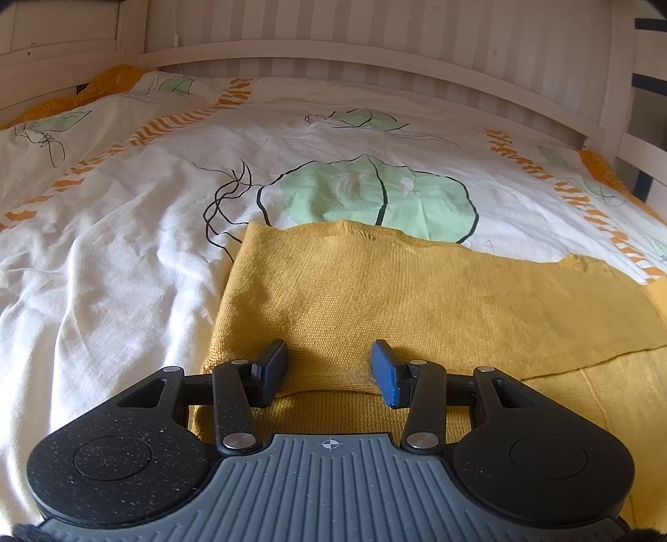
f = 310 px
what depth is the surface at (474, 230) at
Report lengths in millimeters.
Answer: around 262 mm
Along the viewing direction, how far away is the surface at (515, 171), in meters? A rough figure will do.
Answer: around 0.51 m
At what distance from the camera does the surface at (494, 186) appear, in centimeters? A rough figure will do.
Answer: around 37 cm
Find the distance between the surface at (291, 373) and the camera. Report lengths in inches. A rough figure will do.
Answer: around 5 in
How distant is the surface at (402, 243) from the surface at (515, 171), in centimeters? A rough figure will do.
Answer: around 46 cm
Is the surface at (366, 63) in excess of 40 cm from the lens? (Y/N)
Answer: Y
